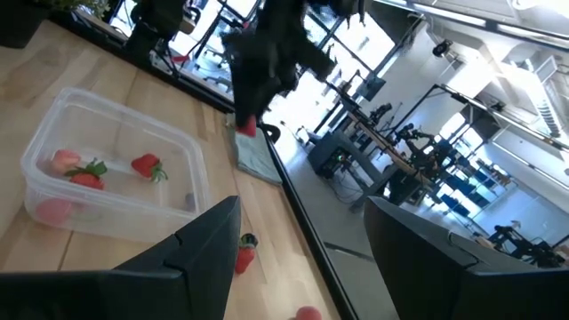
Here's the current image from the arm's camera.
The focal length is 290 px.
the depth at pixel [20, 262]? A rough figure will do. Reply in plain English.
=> Estimated at 230mm.
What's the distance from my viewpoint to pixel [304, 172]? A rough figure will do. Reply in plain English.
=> Close to 3393mm.
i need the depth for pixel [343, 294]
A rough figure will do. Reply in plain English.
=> It's about 466mm away.
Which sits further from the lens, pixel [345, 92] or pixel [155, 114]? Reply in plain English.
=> It's pixel [345, 92].
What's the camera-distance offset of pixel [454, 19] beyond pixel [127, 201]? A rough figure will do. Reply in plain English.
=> 3081mm more distance.
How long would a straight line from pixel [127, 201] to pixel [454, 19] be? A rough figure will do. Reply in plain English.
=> About 4109mm apart.
